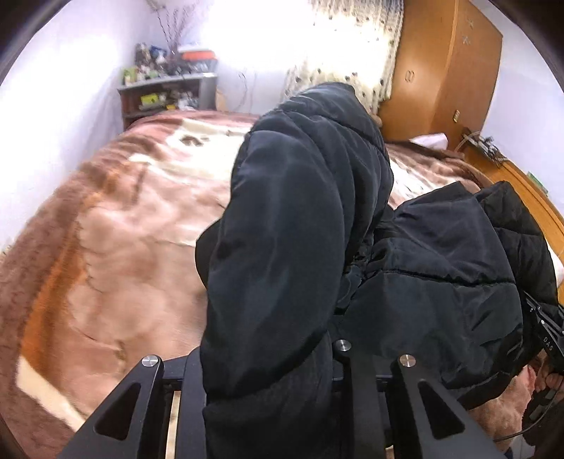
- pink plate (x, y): not in frame
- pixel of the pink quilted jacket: not in this picture
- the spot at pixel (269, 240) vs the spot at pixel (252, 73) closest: spot at pixel (269, 240)
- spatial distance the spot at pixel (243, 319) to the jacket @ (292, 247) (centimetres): 2.8
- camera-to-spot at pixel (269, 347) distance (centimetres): 6.2
